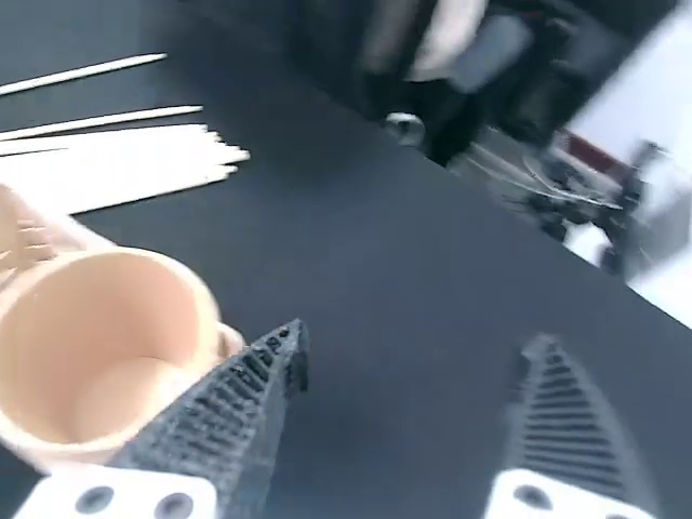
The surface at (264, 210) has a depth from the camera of 0.454 meters.
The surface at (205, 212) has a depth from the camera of 0.436 meters.
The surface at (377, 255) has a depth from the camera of 0.460 meters.
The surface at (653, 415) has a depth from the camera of 0.441 meters.
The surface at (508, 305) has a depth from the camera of 0.463 meters.
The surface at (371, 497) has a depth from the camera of 0.343 meters.
